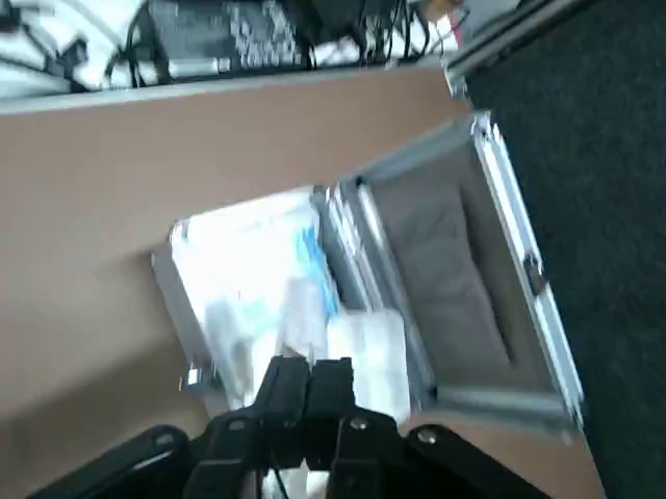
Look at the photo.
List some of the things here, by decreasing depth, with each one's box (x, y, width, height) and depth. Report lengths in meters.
- black electronic device: [138, 0, 171, 81]; 0.451 m
- white plastic package: [327, 309, 83, 115]; 0.388 m
- white plastic package: [173, 191, 166, 219]; 0.359 m
- black electronic device: [32, 357, 514, 142]; 0.111 m

